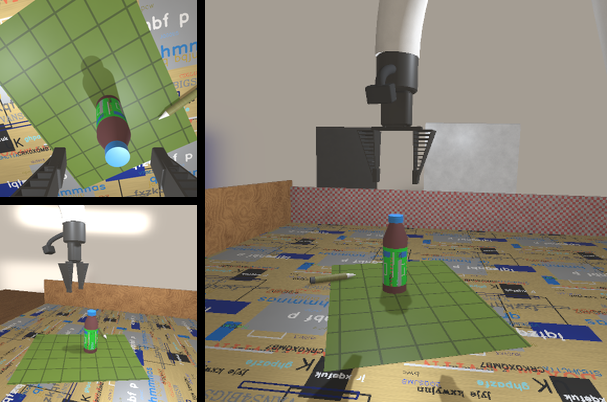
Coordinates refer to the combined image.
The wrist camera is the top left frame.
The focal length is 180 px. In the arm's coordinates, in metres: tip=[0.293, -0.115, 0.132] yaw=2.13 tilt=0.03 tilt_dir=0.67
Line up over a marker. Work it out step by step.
Marker: pixel (183, 102)
Where the gripper would land: (100, 79)
Offset right in the picture ≈ 0.155 m
Offset up in the picture ≈ -0.042 m
Picture right, in the arm's axes = (cos(yaw), sin(yaw)) = (cos(2.13), sin(2.13)) = (-0.531, 0.848)
Picture up, in the arm's axes = (-sin(yaw), cos(yaw)) = (-0.848, -0.531)
Move = offset right × picture right + offset up × picture up = 0.155 × (-0.531, 0.848) + (-0.042) × (-0.848, -0.531) = (-0.047, 0.154) m
Target = tip + move = (0.293, -0.115) + (-0.047, 0.154) = (0.246, 0.039) m
Distance to move = √((-0.047)² + 0.154²) = 0.161 m
Already lined up (within 0.02 m)? 0.161 ≥ 0.02, so no
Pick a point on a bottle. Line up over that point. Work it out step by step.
Bottle: pixel (113, 130)
Where the gripper would land: (100, 79)
Offset right in the picture ≈ 0.014 m
Offset up in the picture ≈ -0.037 m
Picture right, in the arm's axes = (cos(yaw), sin(yaw)) = (cos(2.13), sin(2.13)) = (-0.531, 0.848)
Picture up, in the arm's axes = (-sin(yaw), cos(yaw)) = (-0.848, -0.531)
Move = offset right × picture right + offset up × picture up = 0.014 × (-0.531, 0.848) + (-0.037) × (-0.848, -0.531) = (0.024, 0.032) m
Target = tip + move = (0.293, -0.115) + (0.024, 0.032) = (0.317, -0.083) m
Distance to move = √(0.024² + 0.032²) = 0.040 m
Already lined up (within 0.02 m)? 0.040 ≥ 0.02, so no
